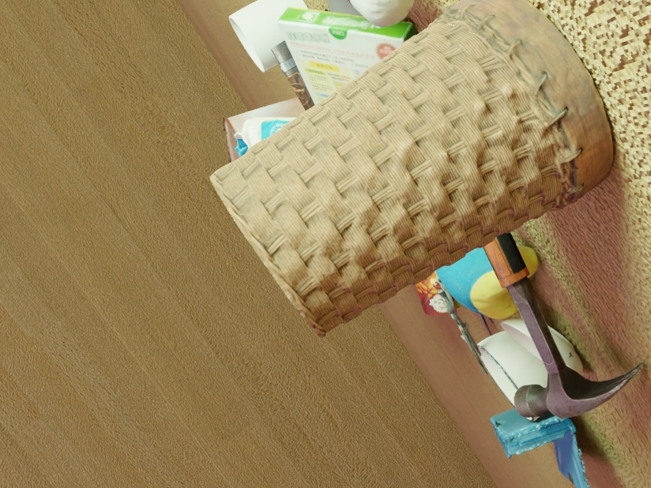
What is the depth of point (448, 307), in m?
0.821
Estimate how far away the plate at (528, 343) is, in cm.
78.3
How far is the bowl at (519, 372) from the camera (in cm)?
90.8
